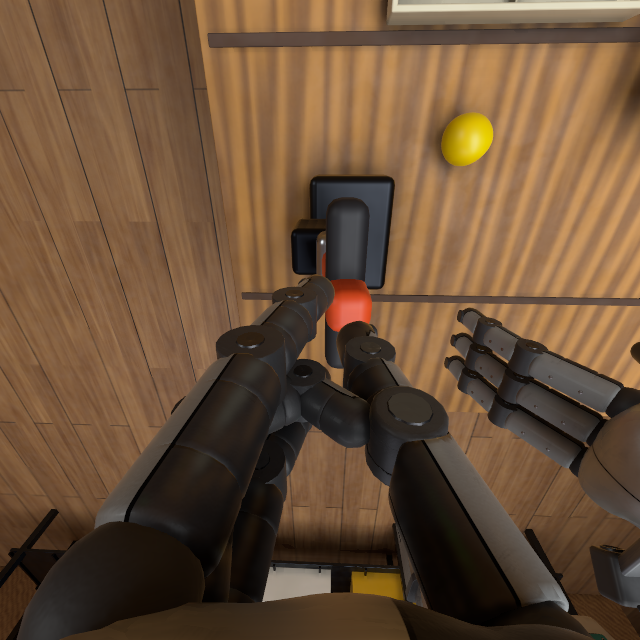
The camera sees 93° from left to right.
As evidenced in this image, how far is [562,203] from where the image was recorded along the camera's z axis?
39.1 cm

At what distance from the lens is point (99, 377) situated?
1.671m

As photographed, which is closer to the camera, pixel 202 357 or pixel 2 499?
pixel 202 357

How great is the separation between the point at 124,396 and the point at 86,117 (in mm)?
1356

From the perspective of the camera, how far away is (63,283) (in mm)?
1411

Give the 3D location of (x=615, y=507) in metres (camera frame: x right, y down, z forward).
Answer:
(0.146, 0.093, 0.150)

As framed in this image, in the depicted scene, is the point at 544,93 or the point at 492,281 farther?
the point at 492,281

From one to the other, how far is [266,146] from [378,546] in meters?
2.860

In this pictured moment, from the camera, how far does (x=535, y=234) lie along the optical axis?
0.410 meters

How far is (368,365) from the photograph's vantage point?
0.107 m

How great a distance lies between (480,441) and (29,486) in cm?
309.2

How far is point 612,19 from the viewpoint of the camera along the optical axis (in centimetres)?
30.3

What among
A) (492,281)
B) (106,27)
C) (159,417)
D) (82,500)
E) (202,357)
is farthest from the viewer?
(82,500)

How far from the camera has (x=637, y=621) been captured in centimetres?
279.5

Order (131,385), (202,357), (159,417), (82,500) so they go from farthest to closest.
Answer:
(82,500), (159,417), (131,385), (202,357)

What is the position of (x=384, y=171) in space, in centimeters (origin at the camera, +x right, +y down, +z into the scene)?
(8.1, -18.7, 38.2)

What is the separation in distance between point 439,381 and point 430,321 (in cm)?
12.4

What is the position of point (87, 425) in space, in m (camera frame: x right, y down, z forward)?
(-1.421, 0.645, 1.855)

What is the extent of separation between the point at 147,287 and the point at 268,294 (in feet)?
3.900

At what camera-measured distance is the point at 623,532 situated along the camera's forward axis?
2.155 metres

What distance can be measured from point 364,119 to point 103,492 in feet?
9.309

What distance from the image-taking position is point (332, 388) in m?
0.099
